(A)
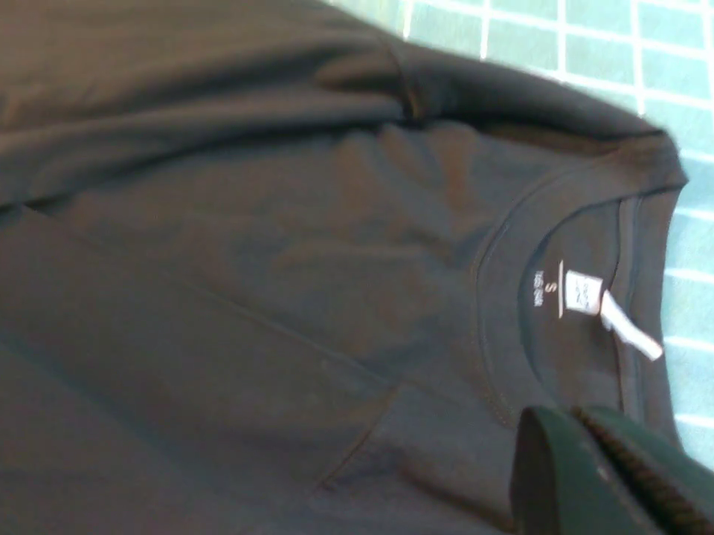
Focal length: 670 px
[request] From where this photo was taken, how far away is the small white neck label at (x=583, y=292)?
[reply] 35.8 cm
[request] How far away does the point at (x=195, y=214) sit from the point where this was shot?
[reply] 34.7 cm
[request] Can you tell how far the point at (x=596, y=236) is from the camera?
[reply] 37.5 cm
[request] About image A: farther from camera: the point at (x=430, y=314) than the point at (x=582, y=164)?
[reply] no
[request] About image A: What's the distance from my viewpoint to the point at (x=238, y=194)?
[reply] 35.5 cm
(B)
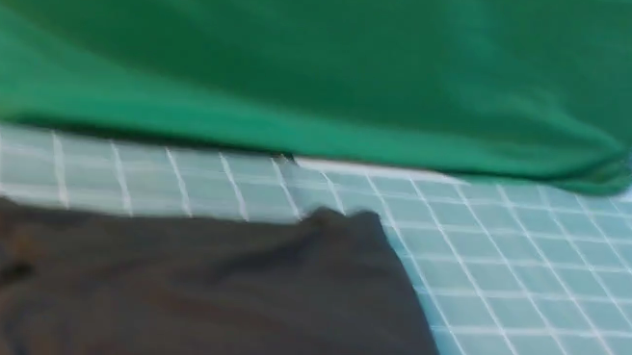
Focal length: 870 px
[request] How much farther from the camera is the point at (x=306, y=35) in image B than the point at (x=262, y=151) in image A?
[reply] 37.7 cm
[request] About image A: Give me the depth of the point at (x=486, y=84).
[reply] 40.5 cm
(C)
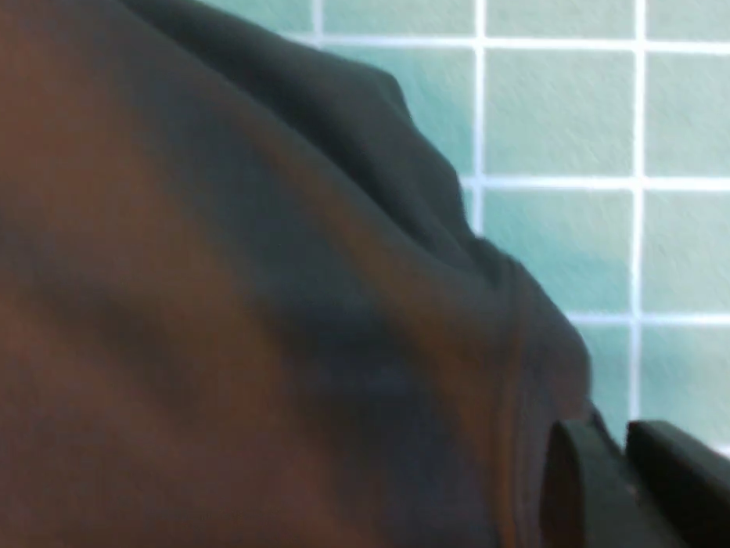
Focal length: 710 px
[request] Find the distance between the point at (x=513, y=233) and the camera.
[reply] 21.1 cm
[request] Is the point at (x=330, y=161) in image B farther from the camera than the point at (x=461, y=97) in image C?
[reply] yes
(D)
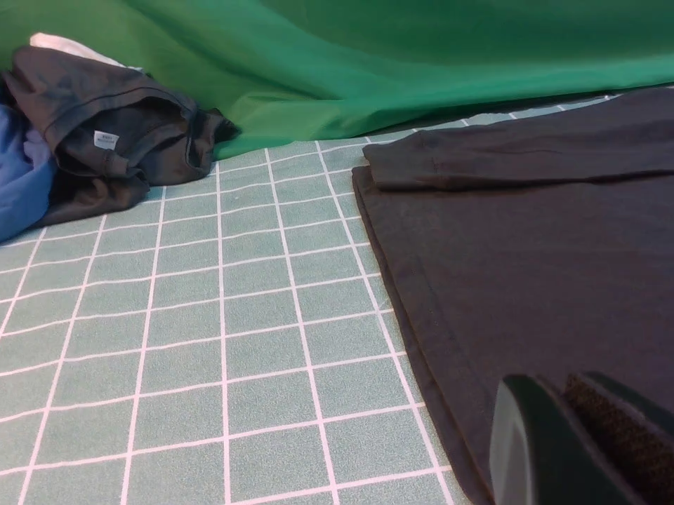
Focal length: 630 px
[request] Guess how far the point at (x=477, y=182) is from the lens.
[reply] 49.4 cm
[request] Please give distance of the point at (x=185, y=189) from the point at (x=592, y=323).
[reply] 35.0 cm
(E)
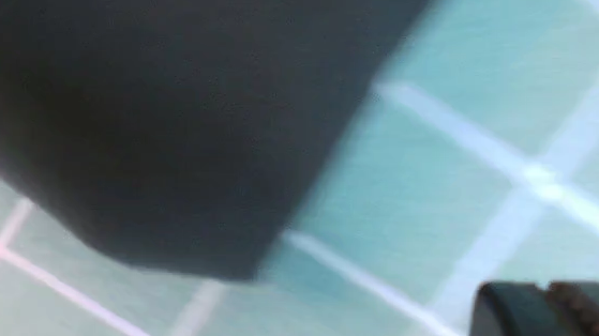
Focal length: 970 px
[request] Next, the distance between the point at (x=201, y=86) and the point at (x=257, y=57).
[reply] 1.3 cm
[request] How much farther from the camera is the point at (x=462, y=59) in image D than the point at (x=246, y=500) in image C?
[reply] 44.6 cm
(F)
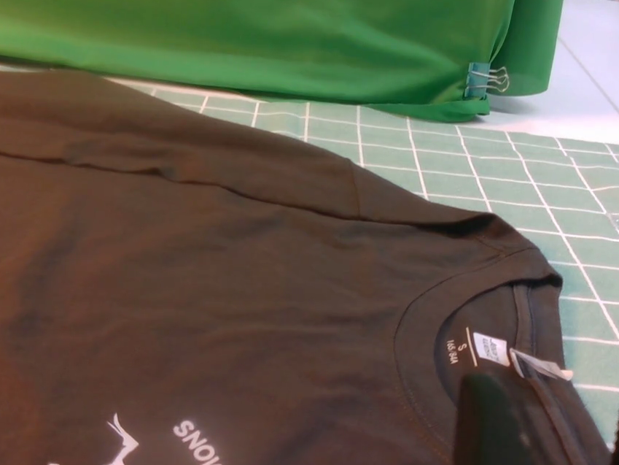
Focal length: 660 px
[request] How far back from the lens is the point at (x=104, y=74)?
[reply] 63.6 cm
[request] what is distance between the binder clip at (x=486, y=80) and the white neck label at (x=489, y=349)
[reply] 34.5 cm
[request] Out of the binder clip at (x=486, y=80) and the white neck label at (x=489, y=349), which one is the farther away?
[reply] the binder clip
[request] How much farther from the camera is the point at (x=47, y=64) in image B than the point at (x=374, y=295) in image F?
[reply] 28.4 cm
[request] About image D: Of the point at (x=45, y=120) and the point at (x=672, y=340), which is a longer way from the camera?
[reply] the point at (x=45, y=120)
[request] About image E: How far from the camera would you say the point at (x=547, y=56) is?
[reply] 20.5 cm
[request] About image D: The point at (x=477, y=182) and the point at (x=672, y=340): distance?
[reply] 19.3 cm
